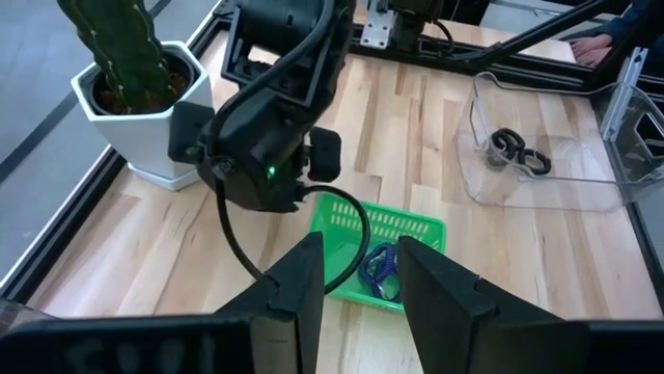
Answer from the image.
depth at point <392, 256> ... 16 inches
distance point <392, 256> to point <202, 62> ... 19 inches
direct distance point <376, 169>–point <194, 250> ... 11 inches
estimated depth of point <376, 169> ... 20 inches
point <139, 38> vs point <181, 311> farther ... point <181, 311>
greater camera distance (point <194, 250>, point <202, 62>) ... point <202, 62>
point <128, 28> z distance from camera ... 12 inches
